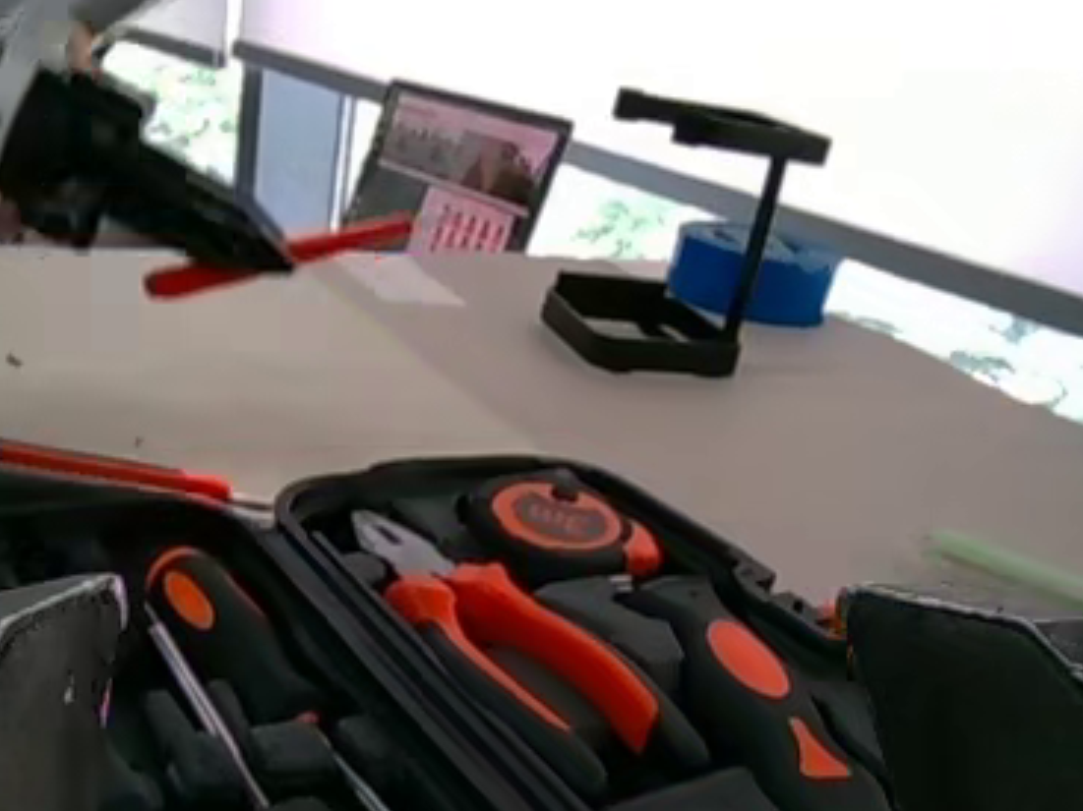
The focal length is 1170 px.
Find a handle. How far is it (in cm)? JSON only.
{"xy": [222, 629], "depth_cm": 31.6}
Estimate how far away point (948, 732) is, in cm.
8.6
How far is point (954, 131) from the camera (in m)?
0.890
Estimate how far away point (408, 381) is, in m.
0.600
